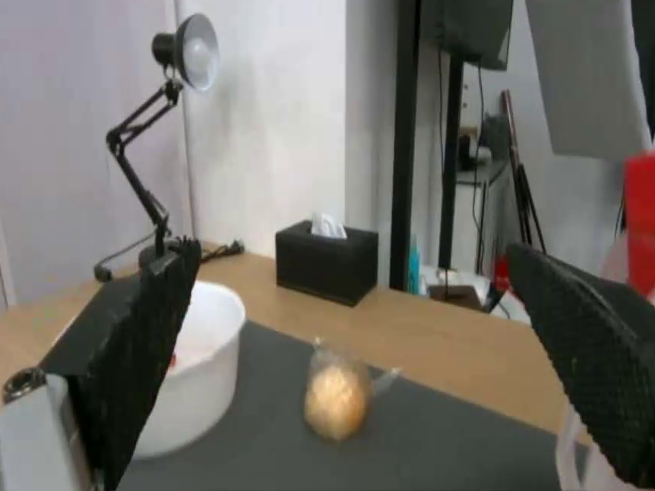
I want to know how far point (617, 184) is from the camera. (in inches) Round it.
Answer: 96in
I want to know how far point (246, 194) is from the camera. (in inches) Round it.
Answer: 41in
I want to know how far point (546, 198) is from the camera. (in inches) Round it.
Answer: 106in
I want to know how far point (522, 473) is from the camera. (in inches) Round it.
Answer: 16in
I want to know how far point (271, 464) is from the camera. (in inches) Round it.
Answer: 17in
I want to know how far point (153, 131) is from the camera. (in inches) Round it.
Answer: 43in
